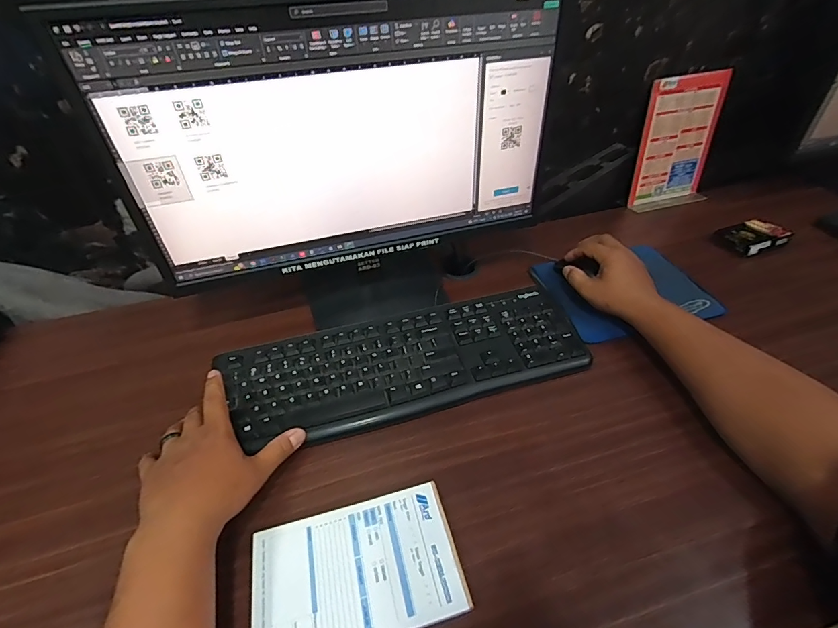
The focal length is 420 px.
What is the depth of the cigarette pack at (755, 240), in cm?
67.4
